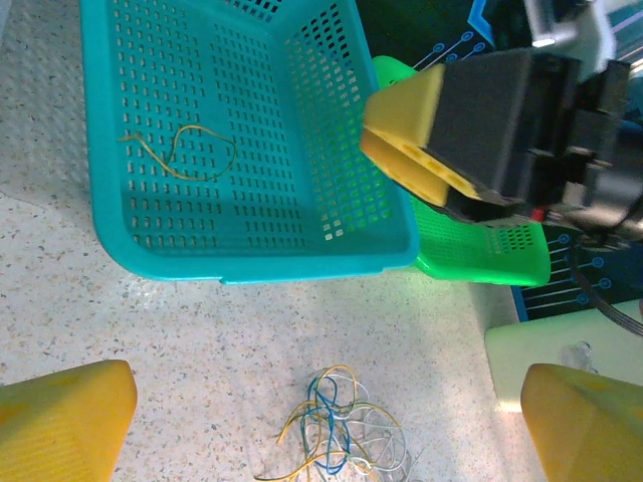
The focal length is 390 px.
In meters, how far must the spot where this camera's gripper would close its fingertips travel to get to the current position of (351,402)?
0.316

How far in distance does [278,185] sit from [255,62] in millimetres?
150

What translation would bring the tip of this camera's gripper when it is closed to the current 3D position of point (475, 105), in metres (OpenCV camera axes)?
(0.060, -0.088, 0.061)

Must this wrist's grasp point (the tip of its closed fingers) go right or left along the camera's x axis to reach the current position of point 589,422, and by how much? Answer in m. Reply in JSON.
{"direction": "right", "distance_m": 0.048}

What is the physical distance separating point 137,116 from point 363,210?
215 millimetres

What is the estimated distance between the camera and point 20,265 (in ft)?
0.803

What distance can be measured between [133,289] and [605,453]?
0.286m

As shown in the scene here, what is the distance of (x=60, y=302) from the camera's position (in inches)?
9.94

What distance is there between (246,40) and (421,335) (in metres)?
0.406

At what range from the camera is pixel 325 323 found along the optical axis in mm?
393

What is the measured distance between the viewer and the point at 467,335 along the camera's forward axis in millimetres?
557

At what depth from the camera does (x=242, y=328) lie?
13.08 inches

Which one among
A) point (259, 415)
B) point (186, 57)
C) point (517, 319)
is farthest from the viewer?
point (517, 319)

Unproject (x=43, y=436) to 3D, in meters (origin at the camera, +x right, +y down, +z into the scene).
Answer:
(-0.048, 0.034, 0.067)

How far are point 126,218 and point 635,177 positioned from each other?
31.1 centimetres

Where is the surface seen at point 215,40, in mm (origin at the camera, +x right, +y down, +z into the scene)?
(-111, -209, 407)

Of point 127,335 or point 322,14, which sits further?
point 322,14

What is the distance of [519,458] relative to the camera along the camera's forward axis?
548mm

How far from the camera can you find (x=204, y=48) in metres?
0.394

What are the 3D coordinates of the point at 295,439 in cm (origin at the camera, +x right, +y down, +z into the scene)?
(-2.2, 16.9, 33.1)

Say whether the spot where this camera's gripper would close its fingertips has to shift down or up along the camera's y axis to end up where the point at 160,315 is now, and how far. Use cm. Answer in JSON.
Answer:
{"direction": "down", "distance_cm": 2.2}

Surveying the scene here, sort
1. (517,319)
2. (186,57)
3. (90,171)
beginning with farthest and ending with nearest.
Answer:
(517,319)
(186,57)
(90,171)

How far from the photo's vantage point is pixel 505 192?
157 millimetres

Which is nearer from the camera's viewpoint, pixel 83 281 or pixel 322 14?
pixel 83 281

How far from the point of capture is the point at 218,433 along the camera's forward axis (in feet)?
0.957

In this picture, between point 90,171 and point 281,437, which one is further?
point 281,437
